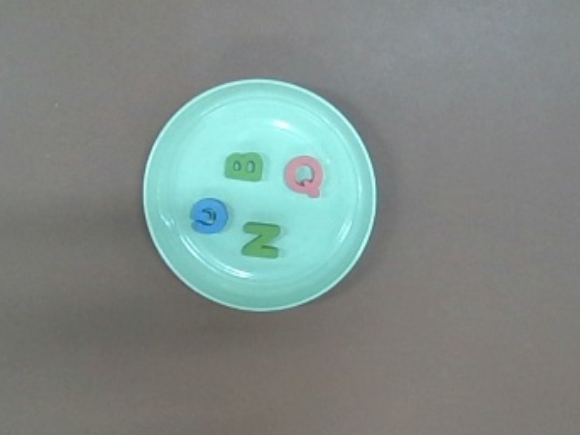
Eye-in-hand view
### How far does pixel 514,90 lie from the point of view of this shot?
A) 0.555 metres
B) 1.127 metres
A

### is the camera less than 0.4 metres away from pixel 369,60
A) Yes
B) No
B

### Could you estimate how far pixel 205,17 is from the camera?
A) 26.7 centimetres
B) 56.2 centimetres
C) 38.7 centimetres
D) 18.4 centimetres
B

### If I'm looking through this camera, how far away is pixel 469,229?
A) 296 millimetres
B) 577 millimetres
B

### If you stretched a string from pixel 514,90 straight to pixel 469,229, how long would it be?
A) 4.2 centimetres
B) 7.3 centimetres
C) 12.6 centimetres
C

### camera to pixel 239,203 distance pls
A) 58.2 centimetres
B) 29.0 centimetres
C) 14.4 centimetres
A

